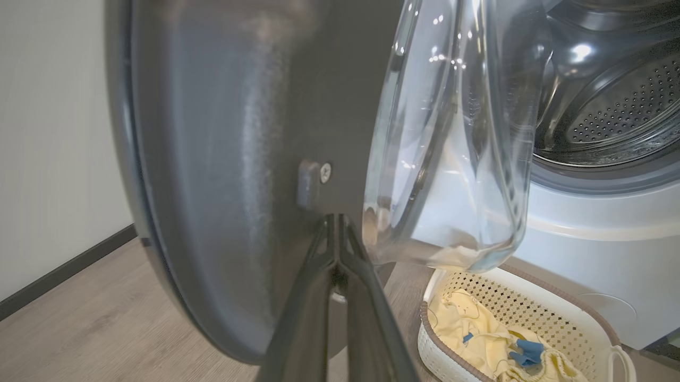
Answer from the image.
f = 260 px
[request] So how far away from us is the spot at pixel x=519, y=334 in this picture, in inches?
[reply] About 19.0 inches from the camera.
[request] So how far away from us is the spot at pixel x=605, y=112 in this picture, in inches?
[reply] About 20.0 inches from the camera.
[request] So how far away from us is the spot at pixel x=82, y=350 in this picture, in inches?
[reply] About 20.5 inches from the camera.
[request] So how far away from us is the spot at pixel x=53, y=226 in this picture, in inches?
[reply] About 24.0 inches from the camera.
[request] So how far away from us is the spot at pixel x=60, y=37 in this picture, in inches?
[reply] About 19.8 inches from the camera.
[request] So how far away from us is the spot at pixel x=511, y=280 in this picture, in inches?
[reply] About 19.8 inches from the camera.
